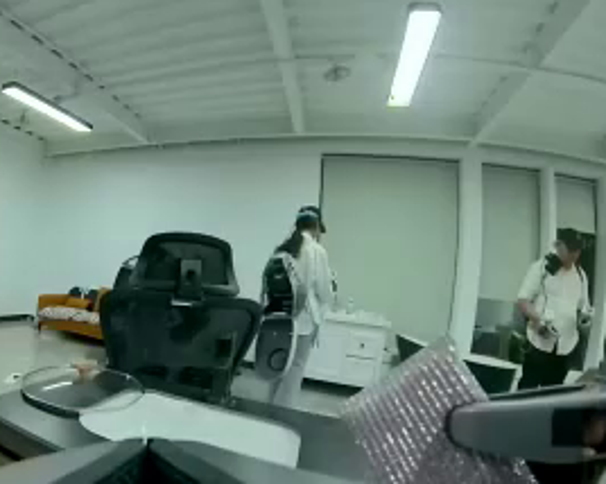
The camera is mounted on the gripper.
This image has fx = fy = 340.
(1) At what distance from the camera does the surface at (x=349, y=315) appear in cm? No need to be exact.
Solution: 364cm
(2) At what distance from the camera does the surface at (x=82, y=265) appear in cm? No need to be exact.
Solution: 400cm
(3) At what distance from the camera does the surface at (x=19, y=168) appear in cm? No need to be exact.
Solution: 363cm
